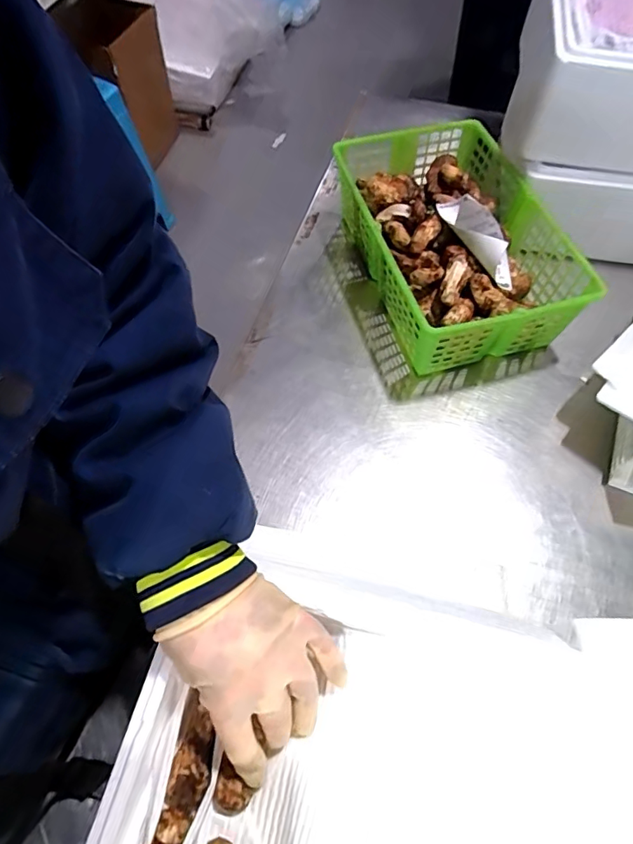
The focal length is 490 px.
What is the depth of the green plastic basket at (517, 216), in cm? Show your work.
Opposite edges: (415, 127), (519, 353)
Actual span ≈ 34.3 cm
Span in pixels = sqrt((519 - 415)^2 + (353 - 127)^2) = 249 px
Distance = focal length * actual span / span in pixels = 490 * 34.3 / 249 = 67.5 cm
